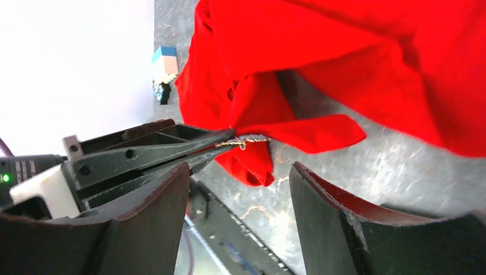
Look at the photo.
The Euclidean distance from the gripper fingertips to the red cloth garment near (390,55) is 5.9 in.
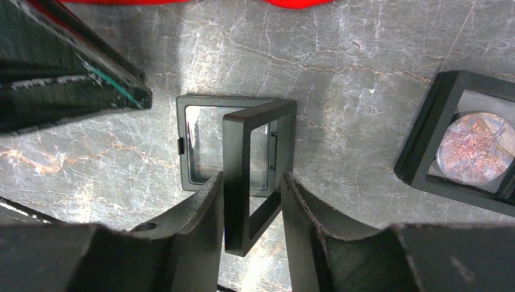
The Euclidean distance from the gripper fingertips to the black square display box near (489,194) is 5.6 in.
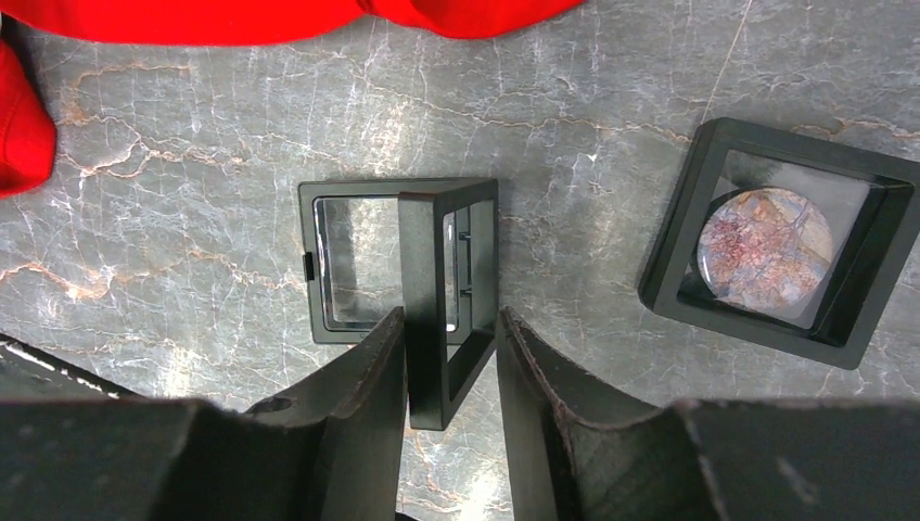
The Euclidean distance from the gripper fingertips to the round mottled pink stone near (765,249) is 4.4 in.
